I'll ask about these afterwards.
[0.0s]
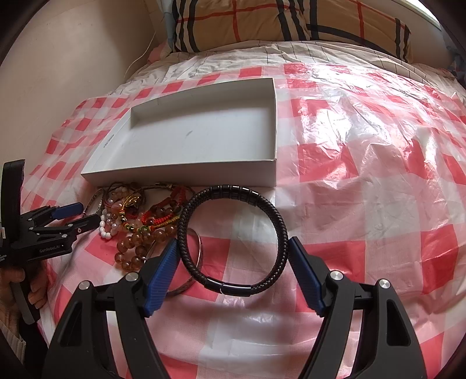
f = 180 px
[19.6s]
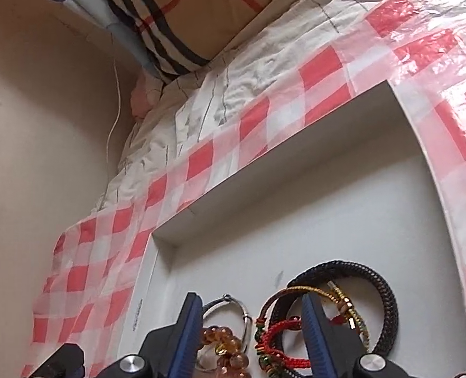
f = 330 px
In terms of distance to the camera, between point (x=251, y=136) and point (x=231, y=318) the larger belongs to point (x=251, y=136).
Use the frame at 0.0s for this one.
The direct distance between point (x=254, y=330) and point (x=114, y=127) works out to 370 mm.
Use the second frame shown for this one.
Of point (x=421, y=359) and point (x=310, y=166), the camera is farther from point (x=310, y=166).
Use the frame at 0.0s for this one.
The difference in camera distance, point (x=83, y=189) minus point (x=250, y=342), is 140 mm.
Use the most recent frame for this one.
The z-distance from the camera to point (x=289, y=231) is 233 mm.
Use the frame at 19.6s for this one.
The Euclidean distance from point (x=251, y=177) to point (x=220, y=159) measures 189 mm.
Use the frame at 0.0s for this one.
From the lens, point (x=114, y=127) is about 268 mm away.
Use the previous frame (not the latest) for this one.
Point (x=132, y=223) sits 166 mm from the camera.
